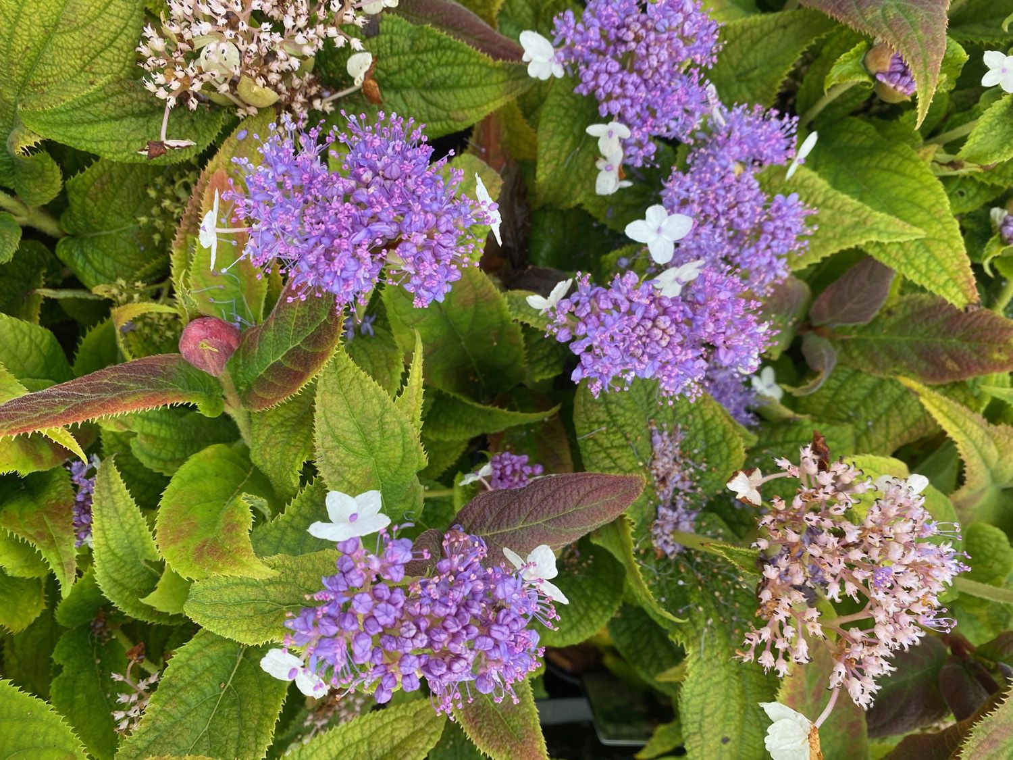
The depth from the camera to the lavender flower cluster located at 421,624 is 30 centimetres.
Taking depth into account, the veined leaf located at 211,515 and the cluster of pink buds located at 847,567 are 22 centimetres apart.
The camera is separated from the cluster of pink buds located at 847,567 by 36 centimetres.
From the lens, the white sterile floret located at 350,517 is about 32 centimetres away.
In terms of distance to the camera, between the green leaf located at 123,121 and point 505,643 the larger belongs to the green leaf located at 123,121.
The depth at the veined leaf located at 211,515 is 35 centimetres.
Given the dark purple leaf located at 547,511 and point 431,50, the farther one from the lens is point 431,50.
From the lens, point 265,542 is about 35 centimetres away.
